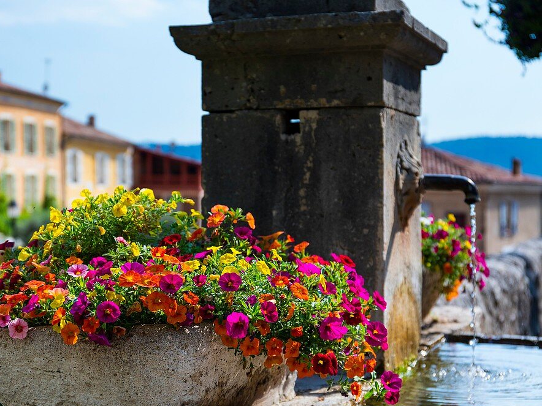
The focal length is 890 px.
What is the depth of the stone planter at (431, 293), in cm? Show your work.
Edge pixels: (425, 267), (424, 318)
Actual size ≈ 31.0 cm
Size in the image = √((425 - 424)² + (318 - 267)²) = 51 px
Distance = focal length · actual size / size in the image = 890 · 31.0 / 51 = 541.0 cm
